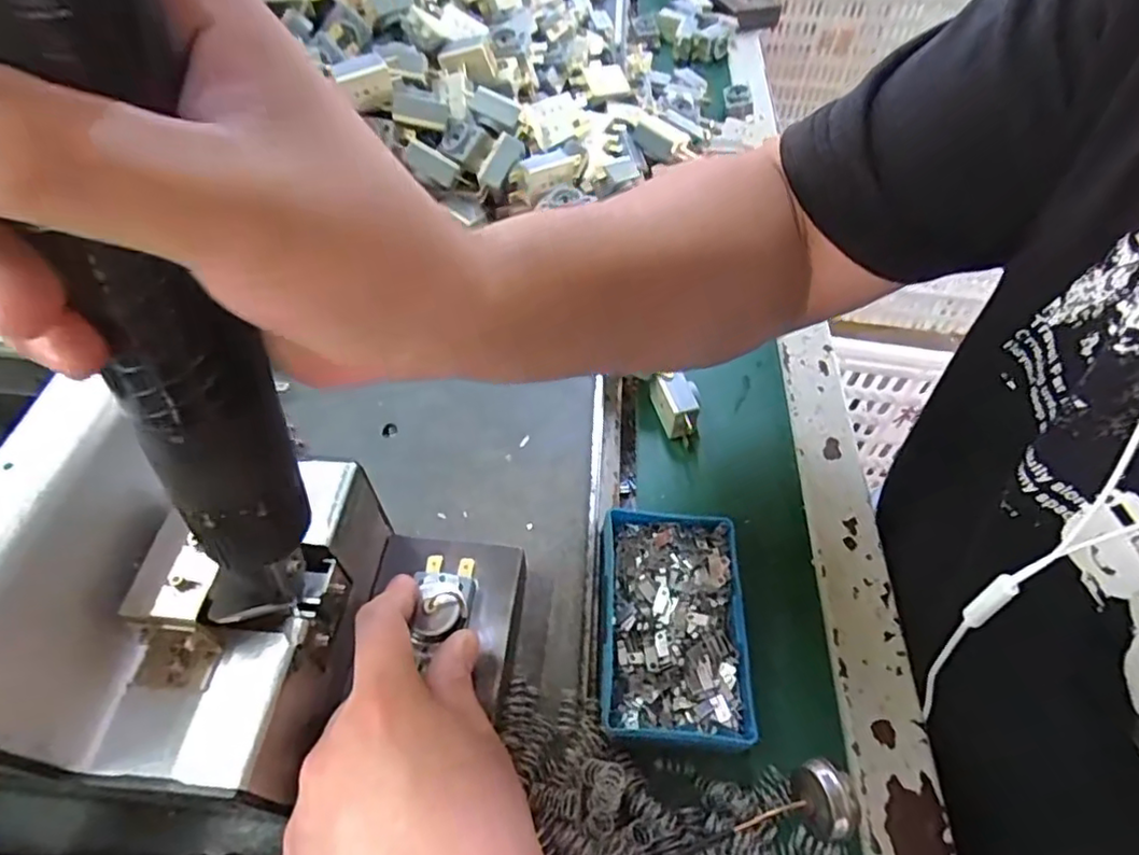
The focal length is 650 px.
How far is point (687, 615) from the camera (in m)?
0.318
